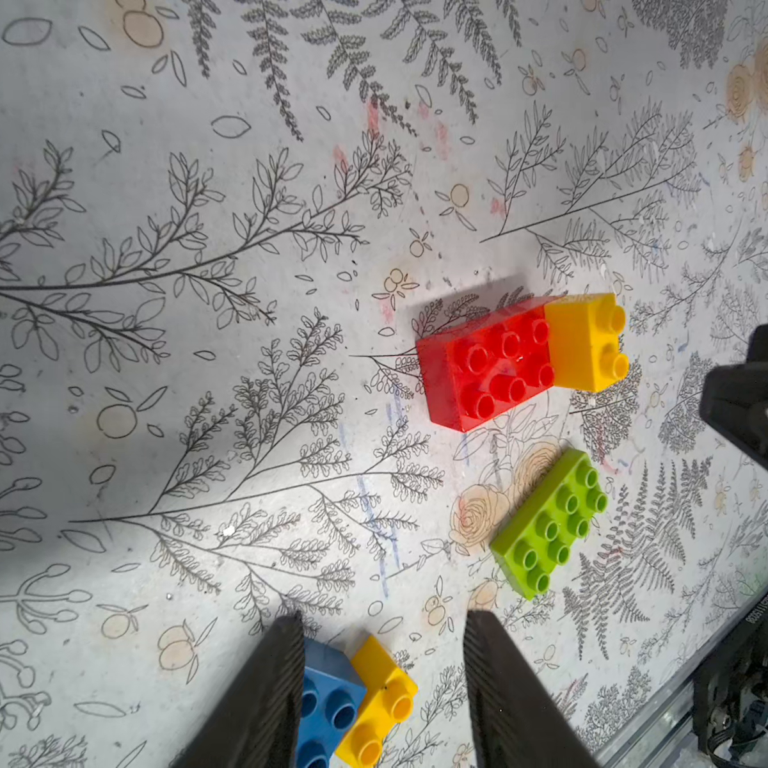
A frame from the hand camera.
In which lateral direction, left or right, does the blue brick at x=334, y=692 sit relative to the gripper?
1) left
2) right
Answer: 1)
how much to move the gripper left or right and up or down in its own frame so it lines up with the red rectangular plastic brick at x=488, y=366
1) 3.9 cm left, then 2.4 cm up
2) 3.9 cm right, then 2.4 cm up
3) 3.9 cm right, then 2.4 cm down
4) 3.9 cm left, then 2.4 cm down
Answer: 2)
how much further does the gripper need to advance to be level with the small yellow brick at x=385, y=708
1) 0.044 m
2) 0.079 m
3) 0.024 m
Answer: 3)
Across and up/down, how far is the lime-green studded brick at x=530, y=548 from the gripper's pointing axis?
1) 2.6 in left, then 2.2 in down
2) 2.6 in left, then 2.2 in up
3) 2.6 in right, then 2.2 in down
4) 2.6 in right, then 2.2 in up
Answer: 3)
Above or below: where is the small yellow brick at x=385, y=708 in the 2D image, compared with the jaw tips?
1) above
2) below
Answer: 2)
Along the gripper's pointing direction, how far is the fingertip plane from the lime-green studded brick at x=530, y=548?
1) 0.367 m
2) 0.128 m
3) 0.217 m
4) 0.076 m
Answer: 4)
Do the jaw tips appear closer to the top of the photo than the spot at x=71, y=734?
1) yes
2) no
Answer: 1)
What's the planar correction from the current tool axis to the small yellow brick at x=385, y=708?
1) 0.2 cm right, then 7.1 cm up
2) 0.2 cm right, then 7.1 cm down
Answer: 2)
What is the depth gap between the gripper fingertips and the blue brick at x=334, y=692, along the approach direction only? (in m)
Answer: 0.020 m
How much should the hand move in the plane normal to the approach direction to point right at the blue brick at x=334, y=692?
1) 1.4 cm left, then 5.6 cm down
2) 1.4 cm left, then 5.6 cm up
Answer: 1)
